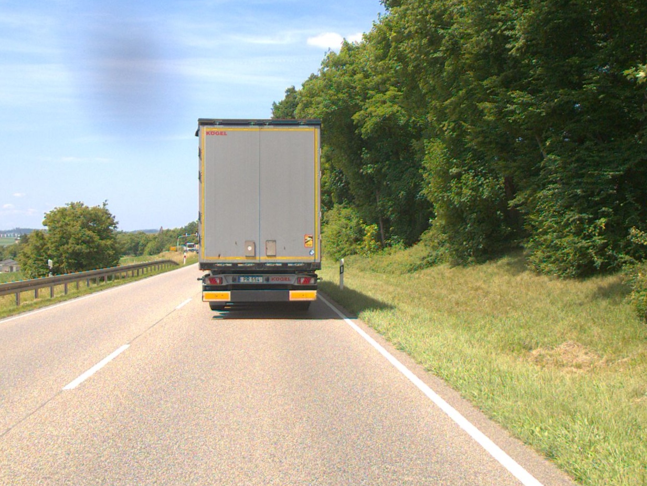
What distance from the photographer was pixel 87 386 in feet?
29.8

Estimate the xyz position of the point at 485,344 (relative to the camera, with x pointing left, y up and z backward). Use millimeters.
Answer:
(-2542, -1521, -13483)

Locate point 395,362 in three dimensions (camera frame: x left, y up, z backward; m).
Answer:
(-0.94, -1.51, -11.23)

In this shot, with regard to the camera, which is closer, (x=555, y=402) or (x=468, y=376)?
(x=555, y=402)

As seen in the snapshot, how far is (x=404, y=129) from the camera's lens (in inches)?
1939

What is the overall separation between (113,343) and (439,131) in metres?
24.6

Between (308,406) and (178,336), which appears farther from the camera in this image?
(178,336)

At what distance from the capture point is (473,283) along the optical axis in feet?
95.3

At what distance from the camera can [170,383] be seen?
31.0 feet

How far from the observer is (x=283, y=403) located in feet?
27.1

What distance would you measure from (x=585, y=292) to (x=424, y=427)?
1423 cm

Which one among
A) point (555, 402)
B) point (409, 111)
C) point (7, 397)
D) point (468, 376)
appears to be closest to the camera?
point (555, 402)

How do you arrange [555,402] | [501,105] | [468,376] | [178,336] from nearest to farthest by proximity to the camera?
[555,402] → [468,376] → [178,336] → [501,105]

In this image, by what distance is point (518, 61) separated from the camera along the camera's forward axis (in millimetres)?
25605

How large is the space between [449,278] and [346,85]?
2127 cm

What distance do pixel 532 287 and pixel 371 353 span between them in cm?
1289

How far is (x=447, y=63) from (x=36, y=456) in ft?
93.2

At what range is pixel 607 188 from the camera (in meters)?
22.3

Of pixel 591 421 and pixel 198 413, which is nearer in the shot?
pixel 591 421

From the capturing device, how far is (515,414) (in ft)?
24.3

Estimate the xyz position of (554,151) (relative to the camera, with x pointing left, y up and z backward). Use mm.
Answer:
(-6495, 2440, -24137)

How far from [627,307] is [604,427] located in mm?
10889

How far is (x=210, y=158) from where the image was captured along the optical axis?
16.8 meters
